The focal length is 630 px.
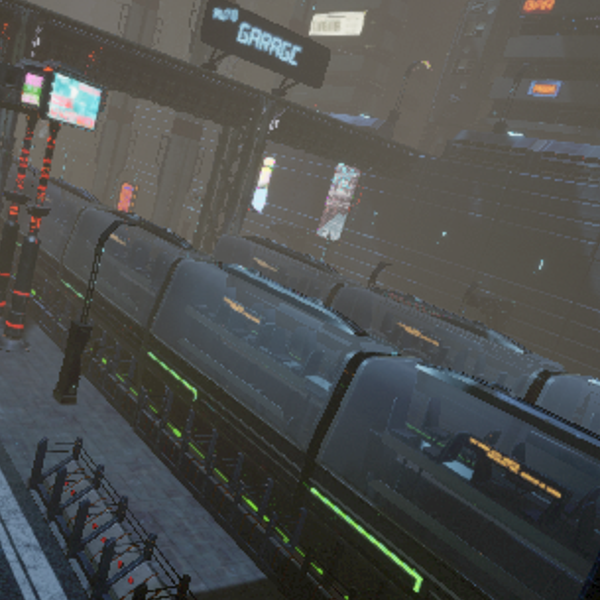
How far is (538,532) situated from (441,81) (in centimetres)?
5342

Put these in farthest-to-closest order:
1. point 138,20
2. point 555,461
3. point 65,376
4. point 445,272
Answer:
point 138,20
point 445,272
point 555,461
point 65,376

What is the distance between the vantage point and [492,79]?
5516 centimetres

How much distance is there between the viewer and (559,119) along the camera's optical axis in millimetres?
47965

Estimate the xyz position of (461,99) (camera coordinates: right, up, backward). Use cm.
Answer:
(1282, 1649, -5490)

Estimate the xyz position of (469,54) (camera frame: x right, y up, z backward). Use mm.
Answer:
(13461, 20230, -55127)

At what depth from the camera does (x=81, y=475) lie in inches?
518

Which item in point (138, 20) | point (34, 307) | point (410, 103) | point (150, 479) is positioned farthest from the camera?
point (410, 103)

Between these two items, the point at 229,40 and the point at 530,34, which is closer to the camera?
the point at 229,40

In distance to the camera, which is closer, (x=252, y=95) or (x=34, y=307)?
(x=34, y=307)

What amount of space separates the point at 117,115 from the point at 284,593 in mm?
45364

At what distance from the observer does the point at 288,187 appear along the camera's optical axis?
53.0 m

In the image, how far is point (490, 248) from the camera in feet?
130

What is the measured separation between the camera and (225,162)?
121 feet

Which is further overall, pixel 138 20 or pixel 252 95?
pixel 138 20

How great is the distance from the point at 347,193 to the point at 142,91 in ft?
68.7

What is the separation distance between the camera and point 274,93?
33.6 metres

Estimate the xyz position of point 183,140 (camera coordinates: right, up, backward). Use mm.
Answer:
(-8192, 10988, -43005)

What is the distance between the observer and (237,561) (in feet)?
43.7

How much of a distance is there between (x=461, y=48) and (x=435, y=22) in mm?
15195

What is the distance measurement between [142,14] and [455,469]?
46.6 m

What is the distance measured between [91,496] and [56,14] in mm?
21240

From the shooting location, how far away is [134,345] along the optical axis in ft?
68.9
